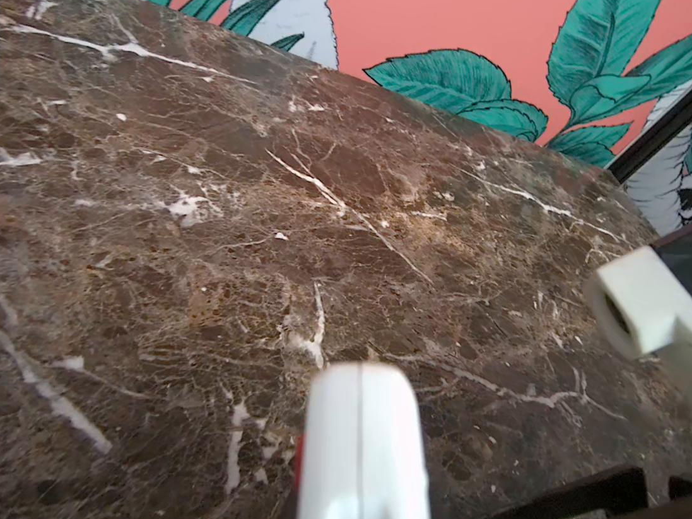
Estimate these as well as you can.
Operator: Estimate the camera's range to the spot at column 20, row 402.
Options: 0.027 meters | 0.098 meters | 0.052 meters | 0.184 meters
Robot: 0.184 meters
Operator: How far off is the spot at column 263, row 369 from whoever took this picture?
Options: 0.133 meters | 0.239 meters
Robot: 0.239 meters
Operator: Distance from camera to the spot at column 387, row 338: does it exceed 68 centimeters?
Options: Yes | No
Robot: No
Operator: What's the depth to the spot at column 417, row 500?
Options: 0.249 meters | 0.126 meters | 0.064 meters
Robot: 0.064 meters
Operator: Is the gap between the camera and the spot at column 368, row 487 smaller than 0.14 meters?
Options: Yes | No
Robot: Yes
